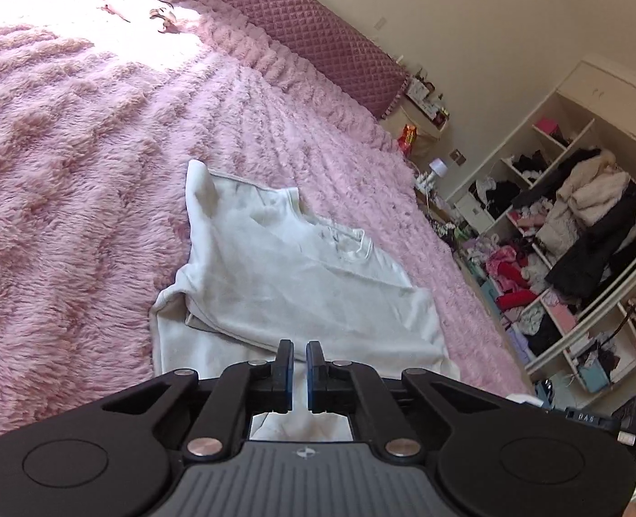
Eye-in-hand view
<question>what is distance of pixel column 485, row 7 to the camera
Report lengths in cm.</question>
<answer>~176.3 cm</answer>
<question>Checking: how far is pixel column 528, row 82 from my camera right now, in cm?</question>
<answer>~219.7 cm</answer>
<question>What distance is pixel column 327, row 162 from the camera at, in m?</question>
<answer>~0.923 m</answer>
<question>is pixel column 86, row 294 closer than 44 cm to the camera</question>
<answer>yes</answer>
